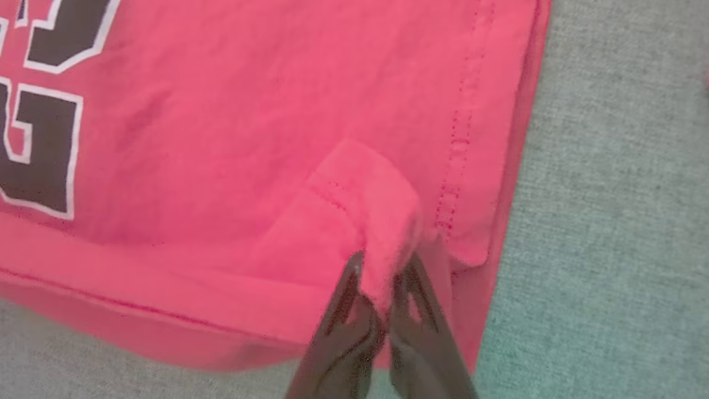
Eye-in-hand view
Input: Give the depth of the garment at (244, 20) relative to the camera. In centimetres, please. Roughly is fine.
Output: 16 cm
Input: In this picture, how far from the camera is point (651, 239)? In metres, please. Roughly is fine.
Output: 0.13 m
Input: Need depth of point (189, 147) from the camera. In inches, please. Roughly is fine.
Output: 6 in
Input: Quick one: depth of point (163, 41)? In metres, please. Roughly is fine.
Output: 0.17 m
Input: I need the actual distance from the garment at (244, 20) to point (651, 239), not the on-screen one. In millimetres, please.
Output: 145 mm
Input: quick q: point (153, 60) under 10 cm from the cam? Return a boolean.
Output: false
